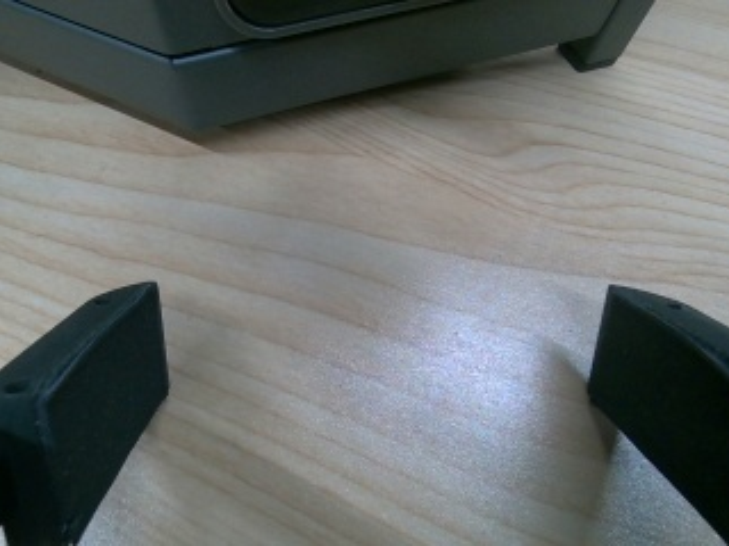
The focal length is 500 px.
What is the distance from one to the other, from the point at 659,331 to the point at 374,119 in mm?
118

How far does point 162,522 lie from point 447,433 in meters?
0.064

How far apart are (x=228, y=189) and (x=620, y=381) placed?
11.5cm

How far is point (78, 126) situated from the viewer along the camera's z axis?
0.526 ft

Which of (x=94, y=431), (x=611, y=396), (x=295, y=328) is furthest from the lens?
(x=295, y=328)

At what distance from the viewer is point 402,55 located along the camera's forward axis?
0.158 m

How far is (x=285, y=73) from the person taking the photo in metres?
0.144

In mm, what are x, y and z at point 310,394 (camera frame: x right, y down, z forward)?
(-13, 30, 120)

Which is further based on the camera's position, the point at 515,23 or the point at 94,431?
the point at 515,23

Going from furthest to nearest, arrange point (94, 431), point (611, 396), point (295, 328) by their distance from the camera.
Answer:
point (295, 328) > point (611, 396) > point (94, 431)

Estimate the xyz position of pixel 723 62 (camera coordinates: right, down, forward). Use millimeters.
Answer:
(137, -81, 197)

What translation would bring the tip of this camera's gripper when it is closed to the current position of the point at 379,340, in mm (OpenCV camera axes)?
(2, 11, 16)

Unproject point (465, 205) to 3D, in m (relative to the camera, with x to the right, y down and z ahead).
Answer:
(0.031, -0.021, 0.154)

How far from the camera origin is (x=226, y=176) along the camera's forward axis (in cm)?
15.4

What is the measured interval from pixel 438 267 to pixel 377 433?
50mm

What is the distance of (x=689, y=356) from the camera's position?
0.074 m

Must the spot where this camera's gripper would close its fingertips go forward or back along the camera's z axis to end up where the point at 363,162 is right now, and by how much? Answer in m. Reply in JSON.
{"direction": "forward", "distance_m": 0.048}

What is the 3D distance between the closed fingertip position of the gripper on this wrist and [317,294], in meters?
0.026

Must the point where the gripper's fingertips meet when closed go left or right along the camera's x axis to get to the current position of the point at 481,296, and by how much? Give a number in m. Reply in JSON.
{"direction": "right", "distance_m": 0.030}

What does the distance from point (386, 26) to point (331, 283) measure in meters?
0.078

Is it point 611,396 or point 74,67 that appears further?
point 74,67

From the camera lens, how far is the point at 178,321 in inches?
4.67

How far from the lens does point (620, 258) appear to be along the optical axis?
14.7cm

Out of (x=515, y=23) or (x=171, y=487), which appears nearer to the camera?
(x=171, y=487)

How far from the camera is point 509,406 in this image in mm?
122

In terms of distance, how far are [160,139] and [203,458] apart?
0.104m

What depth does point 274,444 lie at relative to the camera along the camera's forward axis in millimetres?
113
